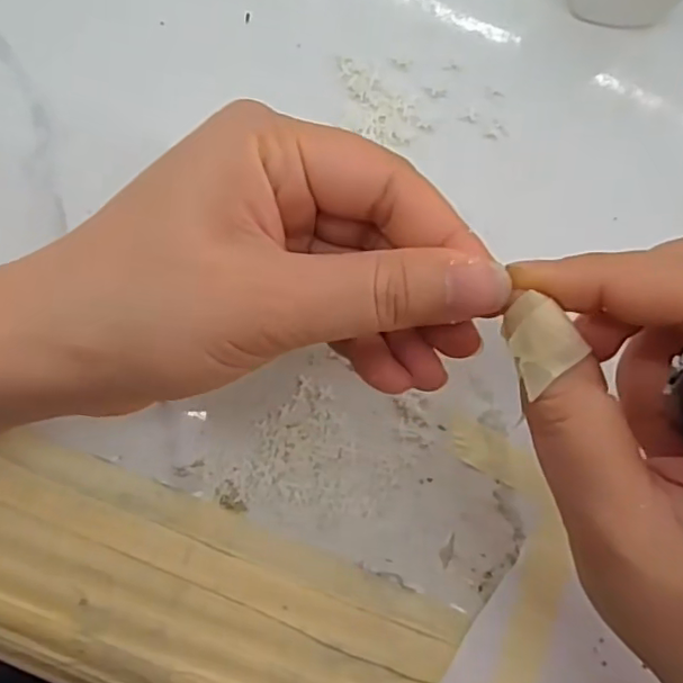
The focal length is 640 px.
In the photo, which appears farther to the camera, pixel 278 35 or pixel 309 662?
pixel 278 35

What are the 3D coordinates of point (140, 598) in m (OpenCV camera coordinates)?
(-0.067, 0.084, 0.207)

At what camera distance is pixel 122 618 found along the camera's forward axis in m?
0.205

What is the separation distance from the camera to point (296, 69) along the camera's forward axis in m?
0.246

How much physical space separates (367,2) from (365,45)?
19 millimetres

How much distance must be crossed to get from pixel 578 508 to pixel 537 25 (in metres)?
0.202

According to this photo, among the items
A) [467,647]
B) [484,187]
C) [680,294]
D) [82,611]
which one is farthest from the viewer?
[484,187]

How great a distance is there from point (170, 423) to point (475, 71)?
18.0 centimetres

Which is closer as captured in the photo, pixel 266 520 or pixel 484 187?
pixel 266 520

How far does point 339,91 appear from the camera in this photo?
0.808 ft

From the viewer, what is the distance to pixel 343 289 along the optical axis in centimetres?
15.0

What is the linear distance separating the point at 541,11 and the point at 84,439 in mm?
245

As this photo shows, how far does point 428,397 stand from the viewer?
237 millimetres

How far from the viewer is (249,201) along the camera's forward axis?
0.502 feet

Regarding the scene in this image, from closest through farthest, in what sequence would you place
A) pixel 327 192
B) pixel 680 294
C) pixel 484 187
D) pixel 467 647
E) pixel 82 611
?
1. pixel 680 294
2. pixel 327 192
3. pixel 82 611
4. pixel 467 647
5. pixel 484 187

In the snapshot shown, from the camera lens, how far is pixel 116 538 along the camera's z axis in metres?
0.206

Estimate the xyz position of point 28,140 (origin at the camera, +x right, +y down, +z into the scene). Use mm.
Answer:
(-117, -75, 225)

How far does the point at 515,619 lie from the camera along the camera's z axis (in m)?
0.232

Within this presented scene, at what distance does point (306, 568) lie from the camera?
22.0 cm

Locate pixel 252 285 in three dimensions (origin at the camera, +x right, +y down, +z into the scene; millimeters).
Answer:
(-21, -13, 144)

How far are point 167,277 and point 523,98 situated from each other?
0.181 metres

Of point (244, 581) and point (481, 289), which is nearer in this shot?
point (481, 289)

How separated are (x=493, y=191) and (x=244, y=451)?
136 millimetres
